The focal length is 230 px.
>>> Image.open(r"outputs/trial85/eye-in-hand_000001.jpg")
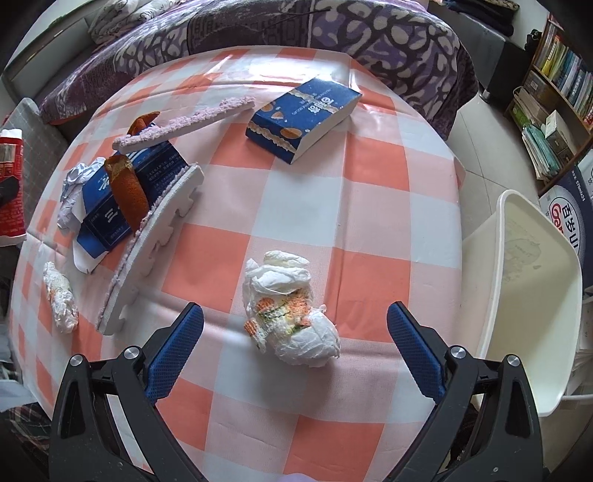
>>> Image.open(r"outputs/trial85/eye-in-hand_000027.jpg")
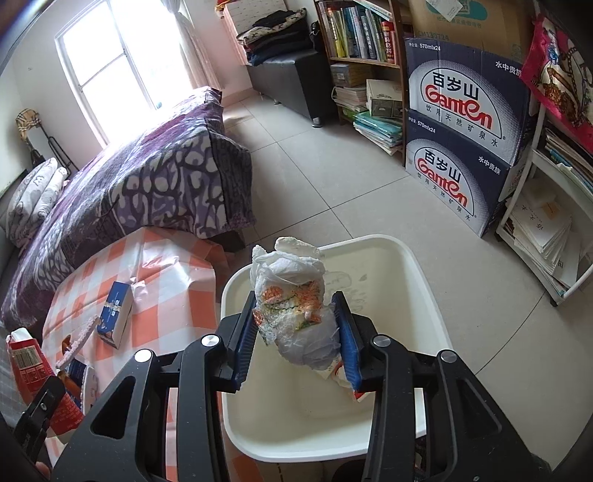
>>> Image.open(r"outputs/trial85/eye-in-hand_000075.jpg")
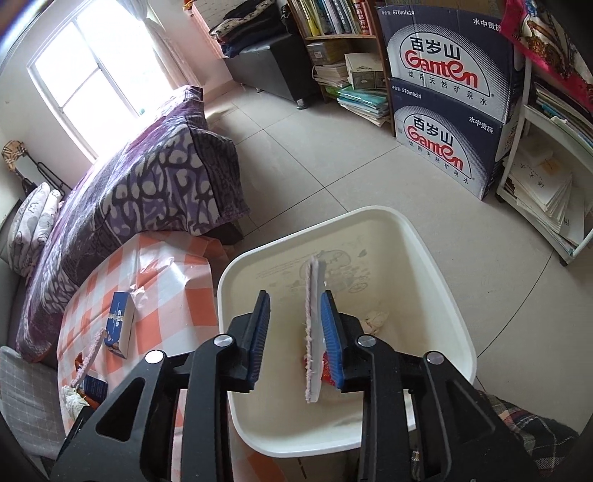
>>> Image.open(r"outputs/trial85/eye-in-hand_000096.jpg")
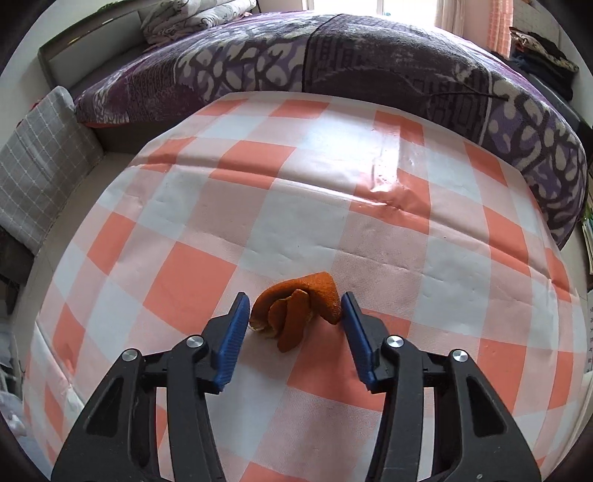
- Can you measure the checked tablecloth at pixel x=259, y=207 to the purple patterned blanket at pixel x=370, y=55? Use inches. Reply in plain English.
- Measured point to point, the checked tablecloth at pixel x=259, y=207 and the purple patterned blanket at pixel x=370, y=55 are 10.0 inches apart.
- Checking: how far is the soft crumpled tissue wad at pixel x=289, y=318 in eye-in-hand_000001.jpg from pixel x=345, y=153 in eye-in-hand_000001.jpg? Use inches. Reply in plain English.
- The real-world distance between the soft crumpled tissue wad at pixel x=289, y=318 in eye-in-hand_000001.jpg and pixel x=345, y=153 in eye-in-hand_000001.jpg is approximately 5.4 inches.
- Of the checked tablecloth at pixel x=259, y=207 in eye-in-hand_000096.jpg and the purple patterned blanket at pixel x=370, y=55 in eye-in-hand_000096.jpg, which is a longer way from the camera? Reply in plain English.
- Seen from the camera, of the checked tablecloth at pixel x=259, y=207 in eye-in-hand_000096.jpg and the purple patterned blanket at pixel x=370, y=55 in eye-in-hand_000096.jpg the further one is the purple patterned blanket.
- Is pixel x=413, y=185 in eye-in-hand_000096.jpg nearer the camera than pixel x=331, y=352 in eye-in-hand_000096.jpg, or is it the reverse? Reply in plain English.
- Between pixel x=413, y=185 in eye-in-hand_000096.jpg and pixel x=331, y=352 in eye-in-hand_000096.jpg, the lens is nearest to pixel x=331, y=352 in eye-in-hand_000096.jpg.
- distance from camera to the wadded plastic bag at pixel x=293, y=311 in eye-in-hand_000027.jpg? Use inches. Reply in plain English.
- Seen from the camera, the wadded plastic bag at pixel x=293, y=311 in eye-in-hand_000027.jpg lies at a depth of 3.7 inches.
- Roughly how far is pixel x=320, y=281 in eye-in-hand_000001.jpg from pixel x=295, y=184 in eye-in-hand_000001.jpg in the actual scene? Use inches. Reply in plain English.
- The straight-line distance between pixel x=320, y=281 in eye-in-hand_000001.jpg and pixel x=295, y=184 in eye-in-hand_000001.jpg is 2.9 inches.
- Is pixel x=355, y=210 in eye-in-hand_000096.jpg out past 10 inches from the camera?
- no
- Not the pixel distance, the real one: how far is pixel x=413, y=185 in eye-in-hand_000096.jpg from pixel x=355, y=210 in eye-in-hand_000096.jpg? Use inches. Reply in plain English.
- The 3D distance between pixel x=413, y=185 in eye-in-hand_000096.jpg and pixel x=355, y=210 in eye-in-hand_000096.jpg comes to 2.2 inches.
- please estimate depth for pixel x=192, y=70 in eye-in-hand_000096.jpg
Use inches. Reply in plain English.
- Measured from the camera, pixel x=192, y=70 in eye-in-hand_000096.jpg is 12.1 inches away.
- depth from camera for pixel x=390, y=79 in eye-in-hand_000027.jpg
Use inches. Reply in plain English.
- The z-distance from the camera to pixel x=390, y=79 in eye-in-hand_000027.jpg is 28.4 inches.
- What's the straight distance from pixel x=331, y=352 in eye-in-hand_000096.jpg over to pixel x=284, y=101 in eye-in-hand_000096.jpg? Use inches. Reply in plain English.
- The distance of pixel x=331, y=352 in eye-in-hand_000096.jpg from pixel x=284, y=101 in eye-in-hand_000096.jpg is about 10.7 inches.
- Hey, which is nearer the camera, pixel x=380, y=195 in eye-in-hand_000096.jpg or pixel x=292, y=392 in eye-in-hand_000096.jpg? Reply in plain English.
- Out of pixel x=380, y=195 in eye-in-hand_000096.jpg and pixel x=292, y=392 in eye-in-hand_000096.jpg, closest to the camera is pixel x=292, y=392 in eye-in-hand_000096.jpg.
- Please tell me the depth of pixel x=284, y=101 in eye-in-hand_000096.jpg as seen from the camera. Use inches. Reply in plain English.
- Measured from the camera, pixel x=284, y=101 in eye-in-hand_000096.jpg is 9.7 inches away.
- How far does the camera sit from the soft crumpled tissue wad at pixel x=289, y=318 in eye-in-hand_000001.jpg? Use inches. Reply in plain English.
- The distance between the camera and the soft crumpled tissue wad at pixel x=289, y=318 in eye-in-hand_000001.jpg comes out to 4.0 inches.
